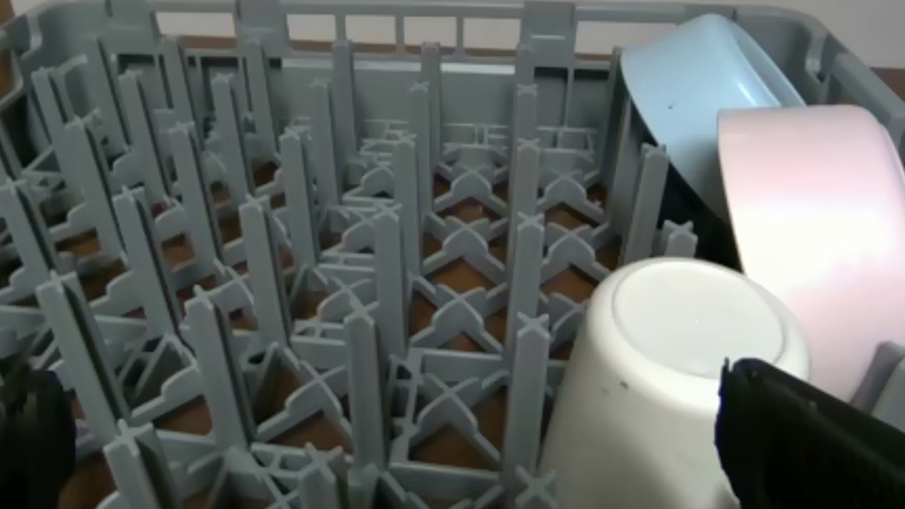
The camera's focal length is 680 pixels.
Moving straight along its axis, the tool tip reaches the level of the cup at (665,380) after 5.6 cm.
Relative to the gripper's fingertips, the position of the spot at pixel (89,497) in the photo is lower.
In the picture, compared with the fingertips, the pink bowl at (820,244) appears higher.
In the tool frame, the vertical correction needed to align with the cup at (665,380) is 5.1 cm down.
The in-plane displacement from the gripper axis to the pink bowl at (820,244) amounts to 13.3 cm right and 4.1 cm down.
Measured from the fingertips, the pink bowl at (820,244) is 17.3 cm away.
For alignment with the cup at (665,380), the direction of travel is right.
